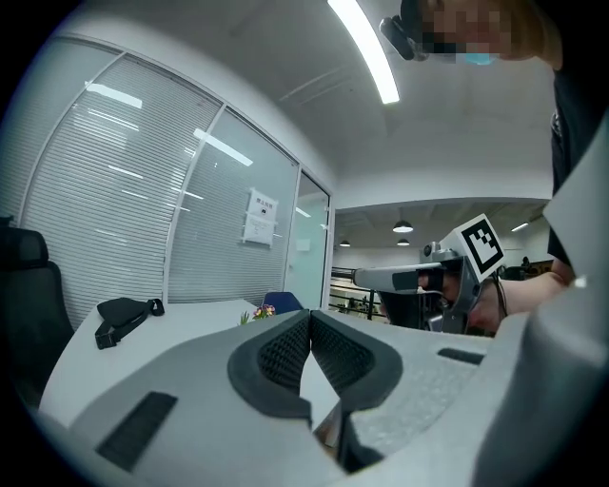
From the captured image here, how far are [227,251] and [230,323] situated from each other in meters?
0.564

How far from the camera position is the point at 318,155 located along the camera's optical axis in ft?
6.855

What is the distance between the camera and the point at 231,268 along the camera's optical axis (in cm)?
104.6

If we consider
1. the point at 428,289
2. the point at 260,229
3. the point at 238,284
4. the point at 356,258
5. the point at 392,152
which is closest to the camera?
the point at 428,289

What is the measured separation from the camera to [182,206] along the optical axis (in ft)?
2.471

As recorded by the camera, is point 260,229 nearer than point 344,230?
Yes

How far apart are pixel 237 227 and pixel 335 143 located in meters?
2.662

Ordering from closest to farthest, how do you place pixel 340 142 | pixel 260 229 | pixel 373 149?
1. pixel 260 229
2. pixel 373 149
3. pixel 340 142

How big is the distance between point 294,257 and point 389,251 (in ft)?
15.921

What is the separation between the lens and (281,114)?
141.8 cm

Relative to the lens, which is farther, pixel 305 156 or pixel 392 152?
pixel 392 152

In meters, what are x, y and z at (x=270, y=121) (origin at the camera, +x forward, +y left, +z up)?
(1.300, 0.396, 1.346)

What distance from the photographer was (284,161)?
4.930 ft

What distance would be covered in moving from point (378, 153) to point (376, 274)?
291.4 cm

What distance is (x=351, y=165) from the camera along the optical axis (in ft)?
8.278

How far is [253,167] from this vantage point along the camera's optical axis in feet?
3.902

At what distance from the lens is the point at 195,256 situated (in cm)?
83.2

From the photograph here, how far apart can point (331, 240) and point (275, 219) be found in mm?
1220

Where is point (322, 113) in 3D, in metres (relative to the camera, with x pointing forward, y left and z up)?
(1.985, -0.273, 2.216)

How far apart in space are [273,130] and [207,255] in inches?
56.77

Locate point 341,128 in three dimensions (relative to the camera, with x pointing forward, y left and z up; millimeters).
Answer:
(2193, -637, 2070)

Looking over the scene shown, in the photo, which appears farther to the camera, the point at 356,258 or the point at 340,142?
the point at 356,258

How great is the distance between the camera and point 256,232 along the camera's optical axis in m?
1.225
